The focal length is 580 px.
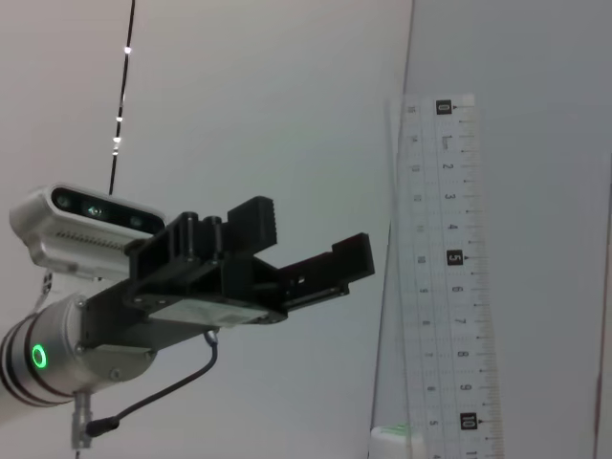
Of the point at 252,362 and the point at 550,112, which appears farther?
the point at 252,362

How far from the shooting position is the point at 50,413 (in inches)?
28.12

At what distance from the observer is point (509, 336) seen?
0.631 meters

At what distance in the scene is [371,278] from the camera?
87.7cm

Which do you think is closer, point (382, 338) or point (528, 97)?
point (528, 97)

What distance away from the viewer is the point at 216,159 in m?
0.784

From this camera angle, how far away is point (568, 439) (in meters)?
0.544

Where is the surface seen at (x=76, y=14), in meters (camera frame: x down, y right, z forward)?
(-0.260, -0.284, 0.703)

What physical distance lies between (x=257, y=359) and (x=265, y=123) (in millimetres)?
330

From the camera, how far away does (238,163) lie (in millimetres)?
796

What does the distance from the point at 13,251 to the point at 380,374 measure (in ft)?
1.738

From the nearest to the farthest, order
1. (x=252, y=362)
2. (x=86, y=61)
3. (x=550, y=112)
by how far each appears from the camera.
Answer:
1. (x=550, y=112)
2. (x=86, y=61)
3. (x=252, y=362)

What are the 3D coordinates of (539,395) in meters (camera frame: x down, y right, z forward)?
(0.164, 0.226, 0.582)

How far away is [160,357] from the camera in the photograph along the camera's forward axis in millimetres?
765

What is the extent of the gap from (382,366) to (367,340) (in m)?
0.045

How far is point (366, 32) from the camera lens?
858 millimetres

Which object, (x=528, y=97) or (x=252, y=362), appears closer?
(x=528, y=97)

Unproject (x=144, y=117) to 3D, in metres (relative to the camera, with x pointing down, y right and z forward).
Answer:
(-0.146, -0.214, 0.746)

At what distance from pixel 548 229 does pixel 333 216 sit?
13.04 inches

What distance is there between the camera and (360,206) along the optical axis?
2.841 feet

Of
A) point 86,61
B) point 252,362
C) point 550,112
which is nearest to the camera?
point 550,112

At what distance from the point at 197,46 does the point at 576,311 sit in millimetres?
554

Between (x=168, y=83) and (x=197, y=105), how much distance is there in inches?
1.76
